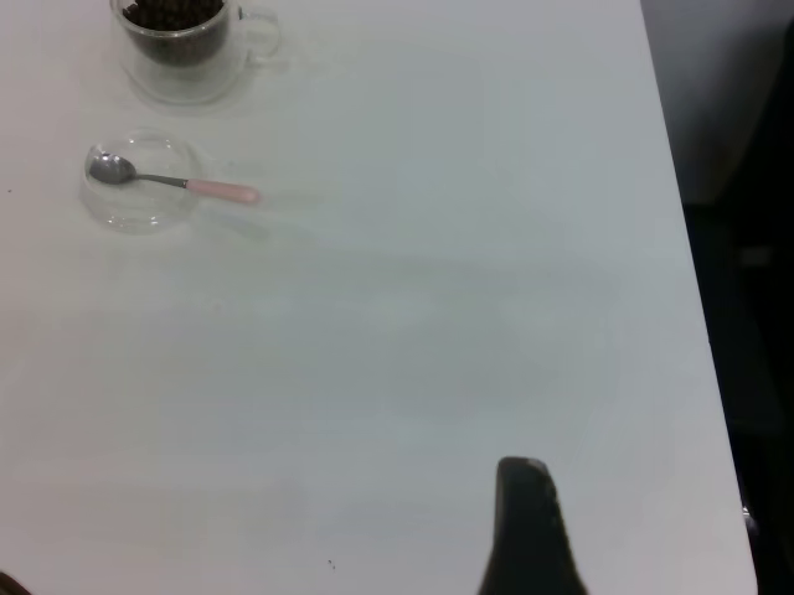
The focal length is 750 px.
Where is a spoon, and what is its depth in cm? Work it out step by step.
Position in the image: (108, 167)
Opposite edges: (91, 164), (252, 203)
Span in the image = √((252 − 91)² + (203 − 164)²) = 166 px
True span ≈ 12.0 cm
Distance = focal length × true span / span in the image = 750 × 12.0 / 166 = 54.2 cm
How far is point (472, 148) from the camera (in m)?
0.591
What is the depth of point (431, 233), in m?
0.551
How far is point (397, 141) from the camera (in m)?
0.589
